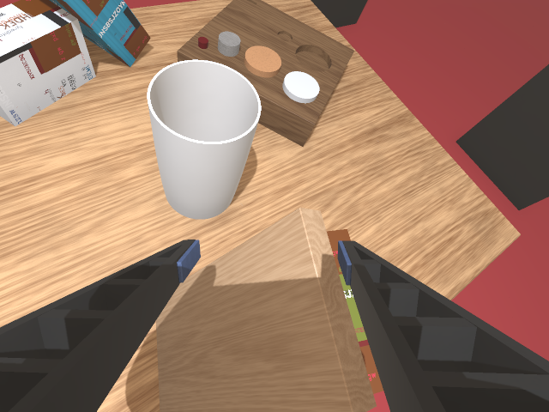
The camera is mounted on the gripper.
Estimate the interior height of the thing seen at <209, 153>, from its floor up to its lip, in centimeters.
13.3
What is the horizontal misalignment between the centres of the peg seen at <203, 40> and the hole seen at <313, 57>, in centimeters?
15.0
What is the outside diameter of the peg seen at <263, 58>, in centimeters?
4.7
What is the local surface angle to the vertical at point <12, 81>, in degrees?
0
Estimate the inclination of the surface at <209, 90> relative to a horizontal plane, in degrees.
90
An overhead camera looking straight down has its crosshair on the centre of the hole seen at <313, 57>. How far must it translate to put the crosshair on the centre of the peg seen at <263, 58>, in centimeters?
8.1
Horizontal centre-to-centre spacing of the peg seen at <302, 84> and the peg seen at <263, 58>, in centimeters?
5.9
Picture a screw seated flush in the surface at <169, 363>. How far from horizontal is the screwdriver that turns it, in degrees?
26
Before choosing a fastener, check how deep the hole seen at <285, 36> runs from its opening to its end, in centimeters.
0.4
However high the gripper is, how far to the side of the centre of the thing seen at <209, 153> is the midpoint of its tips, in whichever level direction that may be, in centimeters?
13.9
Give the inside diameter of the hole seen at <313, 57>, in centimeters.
5.3
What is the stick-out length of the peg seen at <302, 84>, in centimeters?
0.8
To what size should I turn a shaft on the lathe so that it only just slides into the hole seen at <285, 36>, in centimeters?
2.2
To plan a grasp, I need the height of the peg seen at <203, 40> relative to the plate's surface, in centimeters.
0.8
